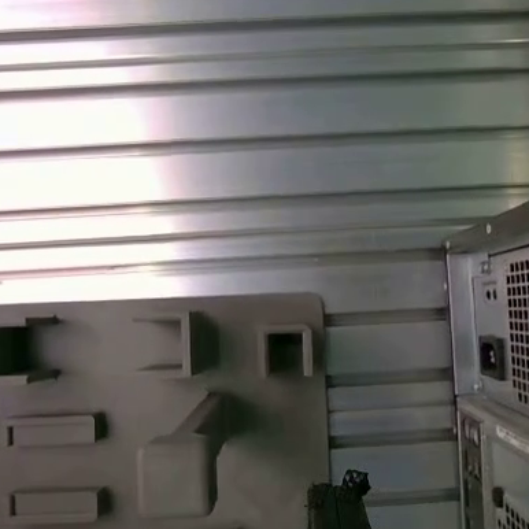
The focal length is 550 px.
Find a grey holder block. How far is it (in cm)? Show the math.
Pixel: (180, 462)
Edge pixels: (139, 453), (215, 457)
Size in pixels = √((215 - 139)² + (457 - 453)²) = 76 px
True size ≈ 2.9 cm
Distance from the camera = focal length × true size / size in pixels = 550 × 2.9 / 76 = 21.0 cm
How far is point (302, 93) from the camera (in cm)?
35.9
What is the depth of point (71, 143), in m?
0.356
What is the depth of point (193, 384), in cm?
34.6
